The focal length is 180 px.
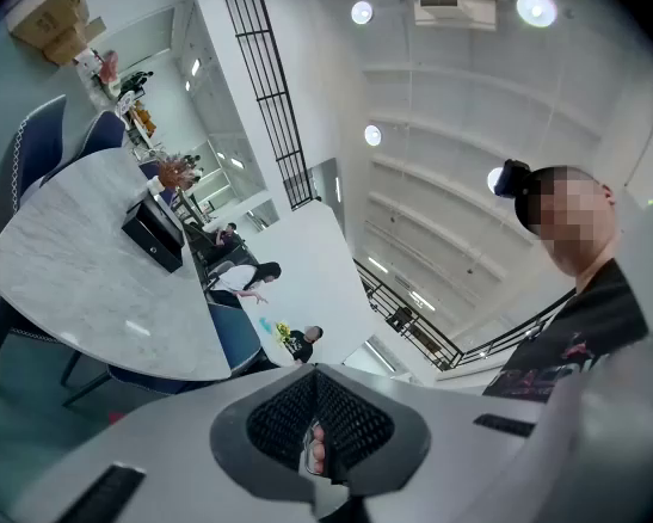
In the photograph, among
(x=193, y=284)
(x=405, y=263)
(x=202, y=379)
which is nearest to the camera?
(x=202, y=379)

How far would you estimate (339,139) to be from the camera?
14.990 feet

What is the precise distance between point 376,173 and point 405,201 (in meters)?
1.280

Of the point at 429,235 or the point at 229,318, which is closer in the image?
the point at 229,318

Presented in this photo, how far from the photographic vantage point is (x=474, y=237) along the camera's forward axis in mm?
4136

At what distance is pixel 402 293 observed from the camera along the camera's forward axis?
6.716 m

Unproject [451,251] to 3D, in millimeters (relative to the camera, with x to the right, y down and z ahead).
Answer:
(3758, -350, 4915)

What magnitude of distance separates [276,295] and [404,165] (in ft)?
15.626

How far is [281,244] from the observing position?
3882 mm

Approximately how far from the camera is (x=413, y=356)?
4.274 meters

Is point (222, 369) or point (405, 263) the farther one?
point (405, 263)

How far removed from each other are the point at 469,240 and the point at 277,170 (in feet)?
17.673

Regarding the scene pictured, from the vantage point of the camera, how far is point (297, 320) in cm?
304.6

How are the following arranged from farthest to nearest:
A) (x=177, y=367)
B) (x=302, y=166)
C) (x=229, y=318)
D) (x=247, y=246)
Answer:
(x=302, y=166), (x=247, y=246), (x=229, y=318), (x=177, y=367)

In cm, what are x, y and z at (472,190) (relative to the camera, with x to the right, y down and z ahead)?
(344.2, -171.5, 357.7)

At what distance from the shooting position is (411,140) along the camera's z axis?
13.243 feet

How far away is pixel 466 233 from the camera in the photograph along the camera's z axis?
14.098 ft

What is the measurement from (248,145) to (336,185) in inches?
124.38

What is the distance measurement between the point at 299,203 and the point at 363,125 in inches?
117.21

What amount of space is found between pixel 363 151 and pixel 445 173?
2495 mm

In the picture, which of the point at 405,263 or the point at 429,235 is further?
the point at 405,263

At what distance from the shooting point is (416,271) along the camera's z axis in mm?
6422

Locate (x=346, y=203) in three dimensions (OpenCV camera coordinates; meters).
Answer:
(0.719, -2.024, 6.206)
